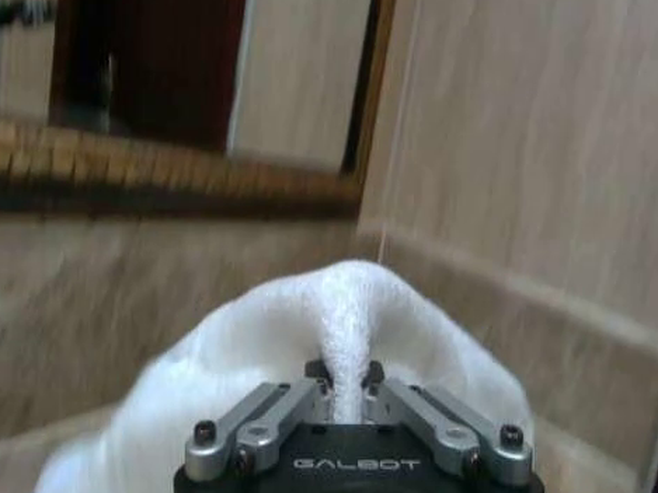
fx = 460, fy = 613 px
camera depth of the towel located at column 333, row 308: 20.2 centimetres
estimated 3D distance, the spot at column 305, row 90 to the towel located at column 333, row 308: 62.7 centimetres
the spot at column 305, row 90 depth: 78.6 centimetres
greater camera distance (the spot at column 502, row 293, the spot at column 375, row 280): the spot at column 502, row 293
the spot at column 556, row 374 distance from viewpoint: 55.3 centimetres
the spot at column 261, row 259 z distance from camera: 48.9 centimetres
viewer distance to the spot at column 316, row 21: 77.4 centimetres
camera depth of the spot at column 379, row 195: 69.3 centimetres
